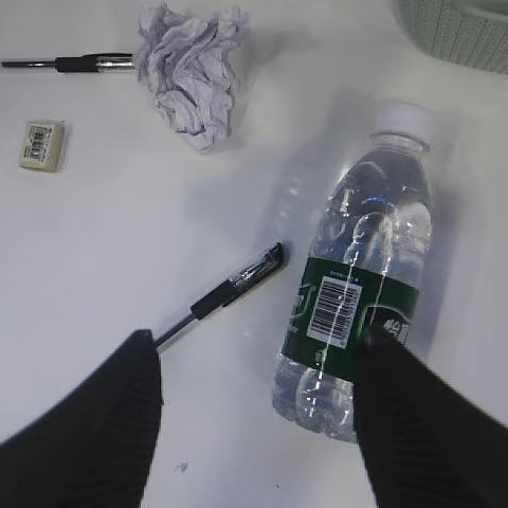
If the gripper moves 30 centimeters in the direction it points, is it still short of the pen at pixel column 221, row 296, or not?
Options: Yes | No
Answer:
No
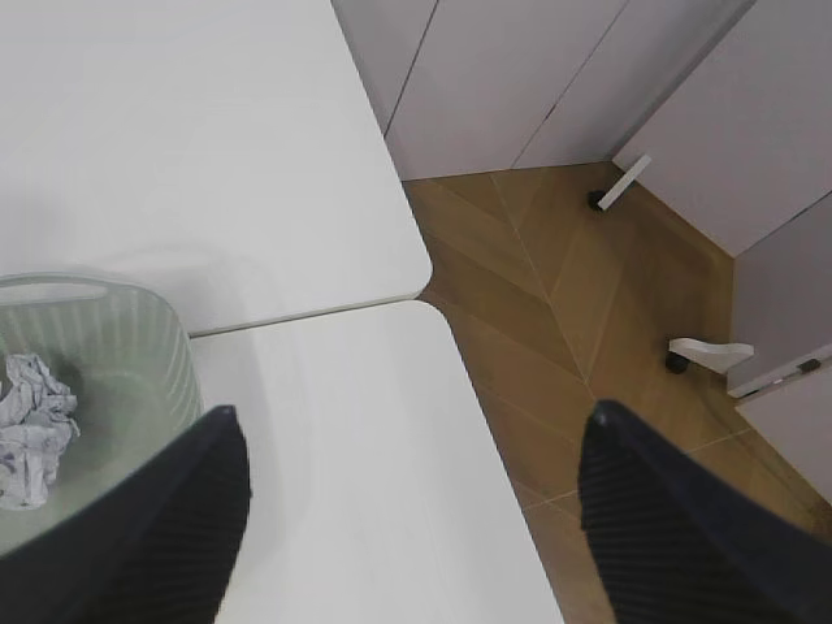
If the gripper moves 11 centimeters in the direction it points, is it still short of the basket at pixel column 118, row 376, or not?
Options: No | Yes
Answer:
Yes
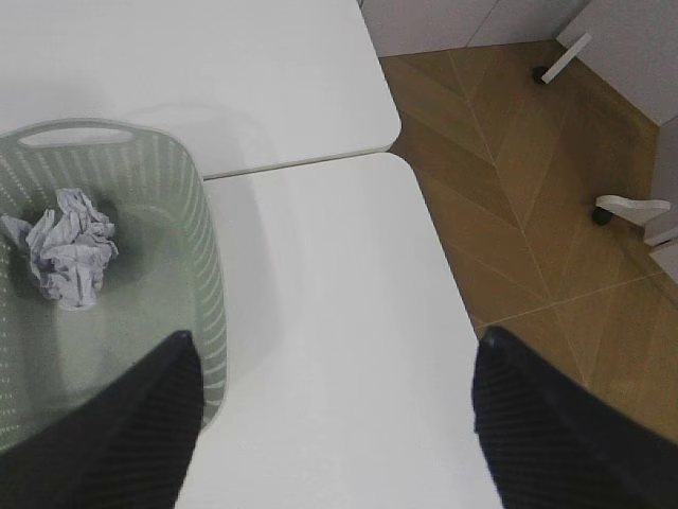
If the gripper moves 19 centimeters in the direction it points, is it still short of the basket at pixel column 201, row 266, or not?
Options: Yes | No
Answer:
Yes
